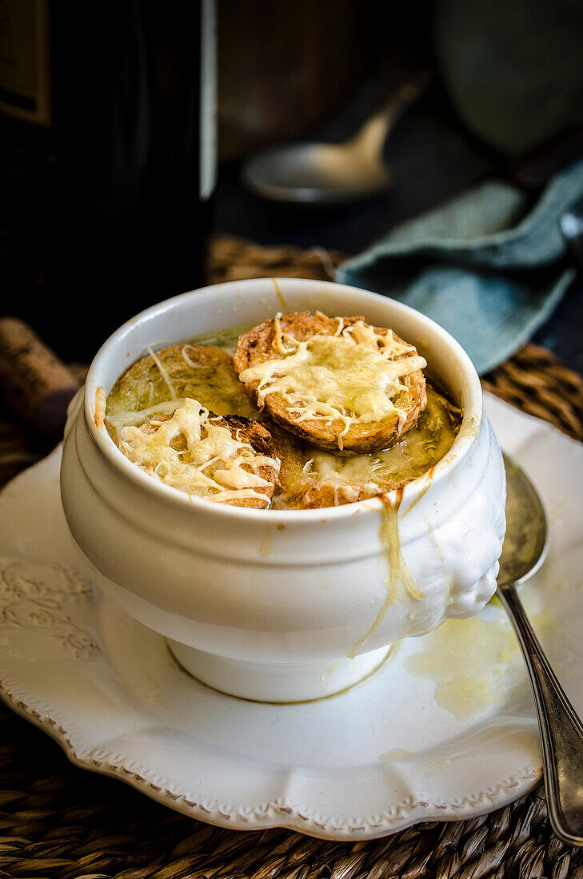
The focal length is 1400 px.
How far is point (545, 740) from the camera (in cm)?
35.9
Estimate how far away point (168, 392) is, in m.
0.388
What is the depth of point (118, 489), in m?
0.346
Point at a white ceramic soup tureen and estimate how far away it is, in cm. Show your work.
Location: (285, 560)
Opposite edges: (61, 483), (497, 560)
Size in the image = √((497 - 61)² + (560 - 483)²) = 443 px
Actual size ≈ 11.0 cm
Depth = focal length · actual size / size in the image = 1400 · 11.0 / 443 = 34.8 cm
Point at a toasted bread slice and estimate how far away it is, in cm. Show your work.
Location: (333, 379)
Opposite edges: (236, 350), (424, 407)
Size in the image = √((424 - 236)² + (407 - 350)²) = 196 px
Actual size ≈ 5.3 cm
Depth = focal length · actual size / size in the image = 1400 · 5.3 / 196 = 37.9 cm
